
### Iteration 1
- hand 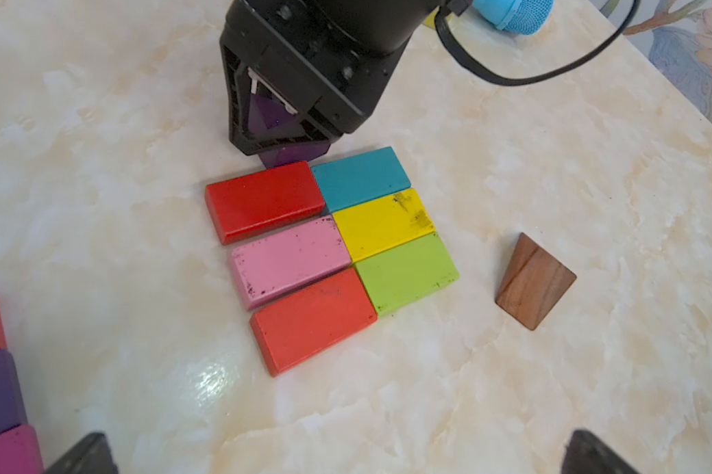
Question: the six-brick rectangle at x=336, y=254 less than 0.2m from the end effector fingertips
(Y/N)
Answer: Y.

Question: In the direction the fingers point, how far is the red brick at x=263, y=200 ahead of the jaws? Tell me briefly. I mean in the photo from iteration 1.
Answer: Something like 0.162m.


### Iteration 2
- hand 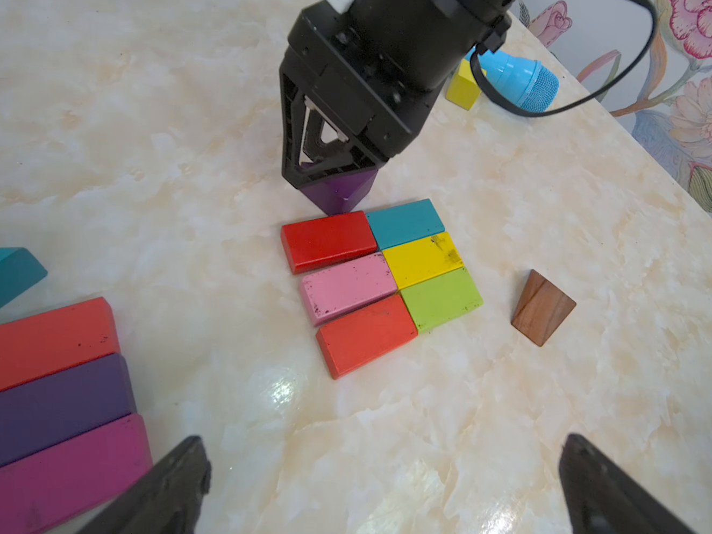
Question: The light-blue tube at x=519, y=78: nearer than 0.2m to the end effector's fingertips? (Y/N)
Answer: N.

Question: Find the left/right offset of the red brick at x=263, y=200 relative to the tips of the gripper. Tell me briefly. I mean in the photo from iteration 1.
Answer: Just about 0.043m to the left.


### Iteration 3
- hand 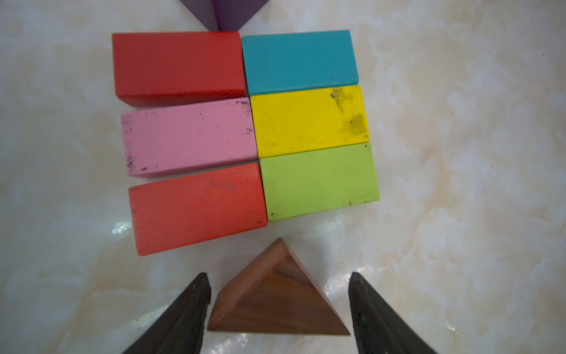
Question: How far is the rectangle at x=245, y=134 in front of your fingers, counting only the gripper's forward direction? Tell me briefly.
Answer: Looks like 0.031m.

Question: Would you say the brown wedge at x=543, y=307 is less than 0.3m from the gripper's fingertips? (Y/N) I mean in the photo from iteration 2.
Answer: Y.

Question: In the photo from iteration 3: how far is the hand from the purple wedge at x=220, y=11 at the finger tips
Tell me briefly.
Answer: roughly 0.126m

